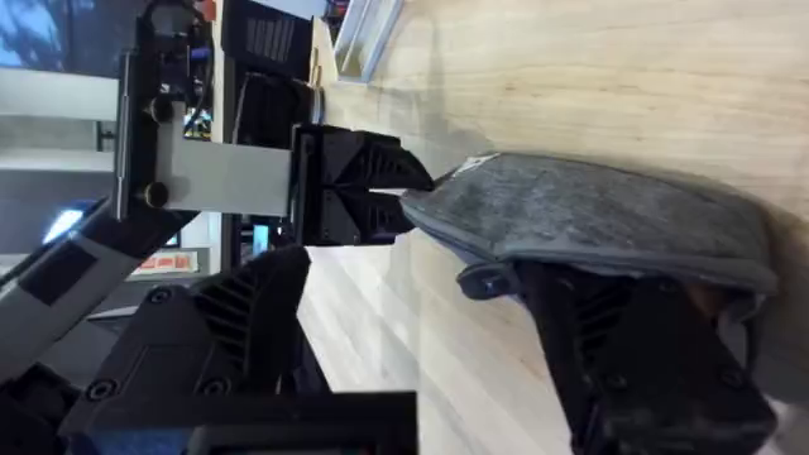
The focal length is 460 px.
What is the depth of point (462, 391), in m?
0.41
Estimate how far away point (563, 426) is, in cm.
30.0
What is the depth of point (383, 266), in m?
0.57
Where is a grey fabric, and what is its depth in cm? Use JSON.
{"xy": [611, 220], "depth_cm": 20.2}
